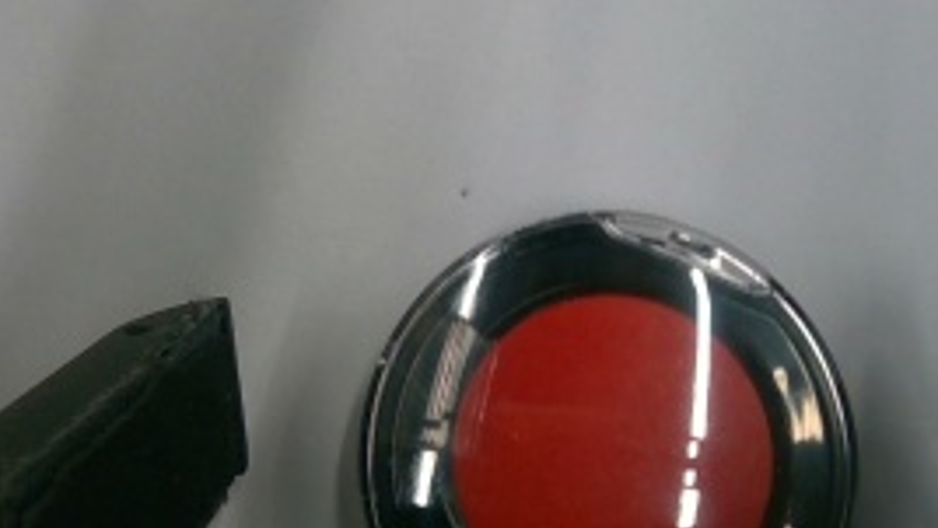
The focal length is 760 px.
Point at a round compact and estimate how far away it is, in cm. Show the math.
Location: (607, 424)
Endpoints: (362, 452), (852, 452)
Span in pixels = 852 - 362 = 490 px
True span ≈ 6.2 cm
Distance from the camera = focal length × true span / span in pixels = 760 × 6.2 / 490 = 9.6 cm
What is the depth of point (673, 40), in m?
0.121
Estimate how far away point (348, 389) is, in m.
0.105
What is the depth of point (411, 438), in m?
0.095
